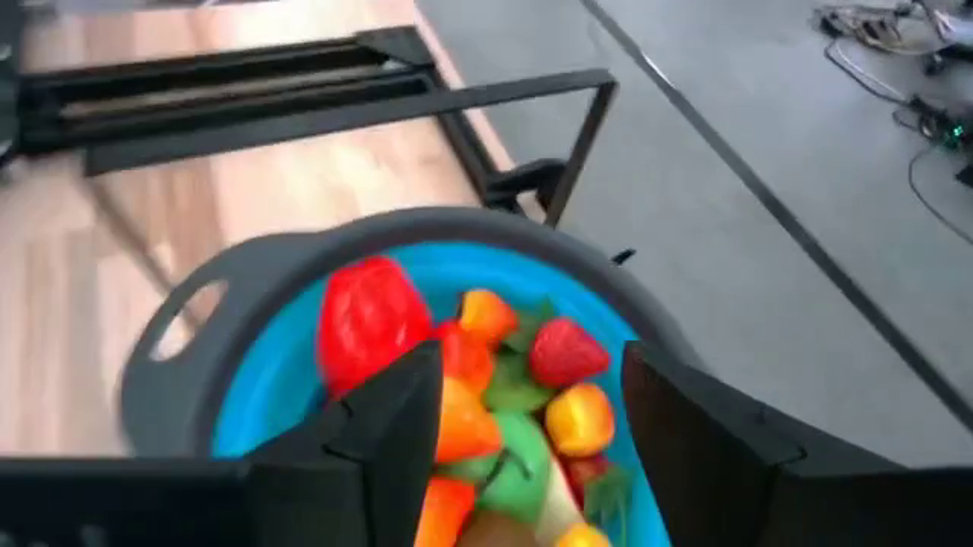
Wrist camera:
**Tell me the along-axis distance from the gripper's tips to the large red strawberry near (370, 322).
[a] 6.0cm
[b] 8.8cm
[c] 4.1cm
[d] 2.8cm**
[b]

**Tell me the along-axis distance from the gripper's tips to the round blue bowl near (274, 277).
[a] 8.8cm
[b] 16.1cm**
[a]

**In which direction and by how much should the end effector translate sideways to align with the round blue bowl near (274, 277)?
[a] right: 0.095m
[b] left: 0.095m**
[b]

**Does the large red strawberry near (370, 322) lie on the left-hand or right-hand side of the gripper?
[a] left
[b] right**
[a]

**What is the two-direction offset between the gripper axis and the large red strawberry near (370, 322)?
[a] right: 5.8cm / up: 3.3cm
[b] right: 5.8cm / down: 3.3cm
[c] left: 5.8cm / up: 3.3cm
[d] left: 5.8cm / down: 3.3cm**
[d]

